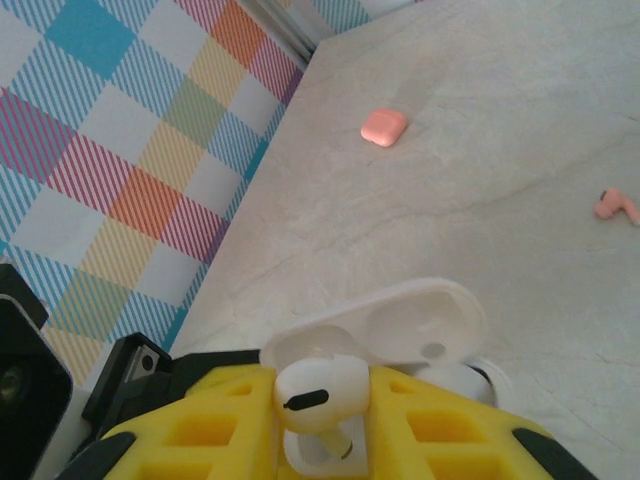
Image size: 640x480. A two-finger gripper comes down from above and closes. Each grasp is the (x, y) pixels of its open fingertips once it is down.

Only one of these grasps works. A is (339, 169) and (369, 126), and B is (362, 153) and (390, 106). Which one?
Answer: B

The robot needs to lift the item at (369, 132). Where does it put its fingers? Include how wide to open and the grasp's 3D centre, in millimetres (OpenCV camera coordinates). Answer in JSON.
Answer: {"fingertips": [[371, 151], [401, 109]], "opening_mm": 65, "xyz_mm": [89, -138, 491]}

